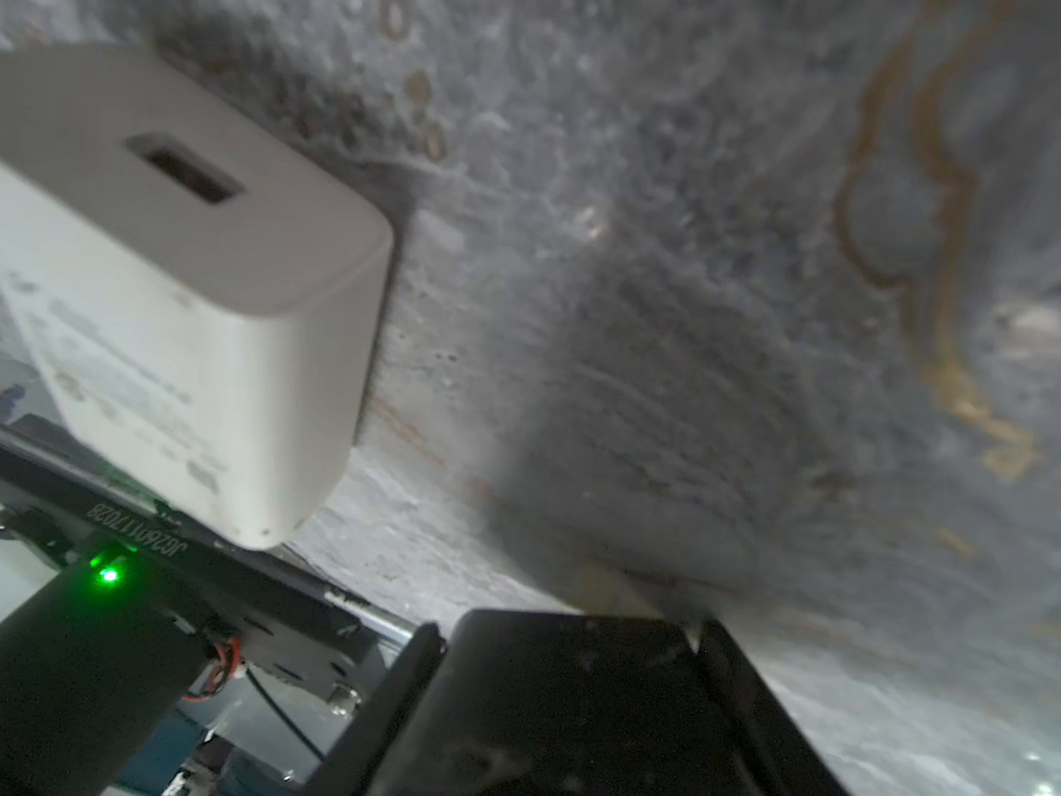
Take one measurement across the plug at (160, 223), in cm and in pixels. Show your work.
Real size: about 4.8 cm
Endpoints: (47, 390), (237, 111)
Apparent size = sqrt((237 - 47)^2 + (390 - 111)^2) = 338 px
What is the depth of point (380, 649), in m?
0.167
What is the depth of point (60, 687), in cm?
16.0
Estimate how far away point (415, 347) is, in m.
0.079
